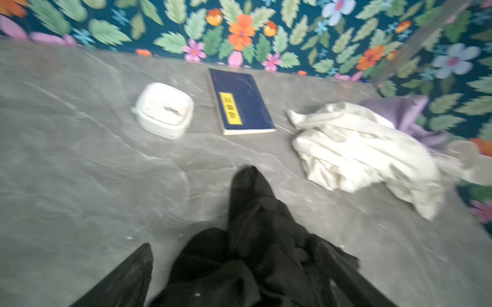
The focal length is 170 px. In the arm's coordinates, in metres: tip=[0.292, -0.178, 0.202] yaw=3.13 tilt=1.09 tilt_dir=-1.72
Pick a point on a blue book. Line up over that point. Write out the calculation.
Blue book: pixel (245, 116)
Spot straight below the gripper: (205, 270)
Offset right in the image ≈ 0.068 m
Offset up in the image ≈ 0.284 m
Image right, in the arm's axes = (cos(yaw), sin(yaw)) = (cos(3.13), sin(3.13)) = (-1.000, 0.012)
Image up, in the arm's axes = (-sin(yaw), cos(yaw)) = (-0.012, -1.000)
Move = offset right × image right + offset up × image up = 0.068 × (-1.000, 0.012) + 0.284 × (-0.012, -1.000) = (-0.071, -0.283) m
New position = tip + move = (0.292, -0.178) + (-0.071, -0.283) = (0.221, -0.461) m
Length of the move = √((-0.071)² + (-0.283)²) = 0.292 m
Lined up to begin with (within 0.02 m)? 0.292 ≥ 0.02, so no
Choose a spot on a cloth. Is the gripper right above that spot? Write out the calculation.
Cloth: pixel (354, 151)
Spot straight below the gripper: (205, 270)
Offset right in the image ≈ 0.253 m
Offset up in the image ≈ 0.171 m
Image right, in the arm's axes = (cos(yaw), sin(yaw)) = (cos(3.13), sin(3.13)) = (-1.000, 0.012)
Image up, in the arm's axes = (-sin(yaw), cos(yaw)) = (-0.012, -1.000)
Move = offset right × image right + offset up × image up = 0.253 × (-1.000, 0.012) + 0.171 × (-0.012, -1.000) = (-0.255, -0.168) m
New position = tip + move = (0.292, -0.178) + (-0.255, -0.168) = (0.037, -0.346) m
Length of the move = √((-0.255)² + (-0.168)²) = 0.305 m
Lined up (within 0.02 m)? 0.305 ≥ 0.02, so no
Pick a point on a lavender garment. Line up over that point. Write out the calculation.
Lavender garment: pixel (400, 110)
Spot straight below the gripper: (205, 270)
Offset right in the image ≈ 0.319 m
Offset up in the image ≈ 0.225 m
Image right, in the arm's axes = (cos(yaw), sin(yaw)) = (cos(3.13), sin(3.13)) = (-1.000, 0.012)
Image up, in the arm's axes = (-sin(yaw), cos(yaw)) = (-0.012, -1.000)
Move = offset right × image right + offset up × image up = 0.319 × (-1.000, 0.012) + 0.225 × (-0.012, -1.000) = (-0.322, -0.221) m
New position = tip + move = (0.292, -0.178) + (-0.322, -0.221) = (-0.030, -0.399) m
Length of the move = √((-0.322)² + (-0.221)²) = 0.391 m
Lined up to begin with (within 0.02 m)? 0.391 ≥ 0.02, so no
